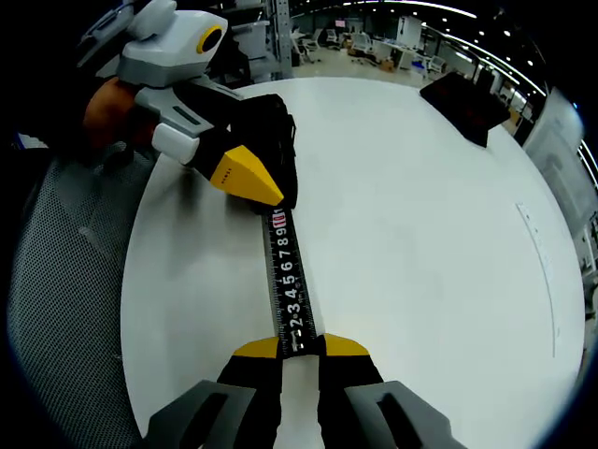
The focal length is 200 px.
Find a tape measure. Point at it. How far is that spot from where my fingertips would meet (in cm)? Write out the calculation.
Where the fingertips would meet: at (306, 327), depth ≈ 12.5 cm
Tape measure: at (290, 296), depth ≈ 11.8 cm
Forward = object depth - fingertip depth = 11.8 - 12.5 = -0.7 cm
Right of the fingertips ≈ -1.0 cm
Down from the fingertips ≈ -2.5 cm
Distance = √(forward² + right² + down²) = √((-0.7)² + (-1.0)² + (-2.5)²) = 2.8 cm
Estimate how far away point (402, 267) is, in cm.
14.6
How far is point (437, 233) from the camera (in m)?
0.160
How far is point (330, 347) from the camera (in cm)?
9.0
